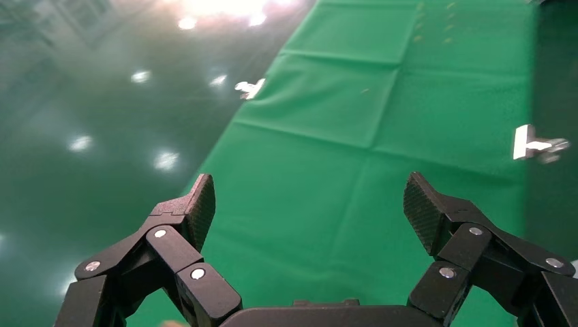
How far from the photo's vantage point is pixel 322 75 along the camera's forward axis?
75.5cm

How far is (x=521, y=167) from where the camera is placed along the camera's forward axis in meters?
0.552

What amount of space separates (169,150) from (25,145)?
0.354 meters

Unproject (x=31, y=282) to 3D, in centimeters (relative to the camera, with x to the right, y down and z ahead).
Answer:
(-44.3, 19.7, 50.3)

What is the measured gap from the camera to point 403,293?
451mm

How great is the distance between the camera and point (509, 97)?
0.663m

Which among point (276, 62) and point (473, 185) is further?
point (276, 62)

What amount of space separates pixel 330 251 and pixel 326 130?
27.1 centimetres

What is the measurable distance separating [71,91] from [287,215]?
683mm

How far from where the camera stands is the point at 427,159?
1.931 ft

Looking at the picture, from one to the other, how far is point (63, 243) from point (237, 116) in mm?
418

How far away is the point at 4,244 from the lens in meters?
0.544

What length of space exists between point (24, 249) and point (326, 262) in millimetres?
547

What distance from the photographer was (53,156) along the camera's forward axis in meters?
0.657

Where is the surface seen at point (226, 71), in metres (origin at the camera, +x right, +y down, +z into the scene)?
(-0.166, -0.250, 0.777)

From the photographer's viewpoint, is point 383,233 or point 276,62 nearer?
point 383,233

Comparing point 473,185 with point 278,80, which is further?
point 278,80

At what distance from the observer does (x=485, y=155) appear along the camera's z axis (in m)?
0.586

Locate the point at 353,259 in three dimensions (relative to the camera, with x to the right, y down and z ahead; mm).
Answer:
(105, 153, 488)

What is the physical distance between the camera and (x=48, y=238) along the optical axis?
21.48 inches

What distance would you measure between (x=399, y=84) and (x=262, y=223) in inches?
18.62
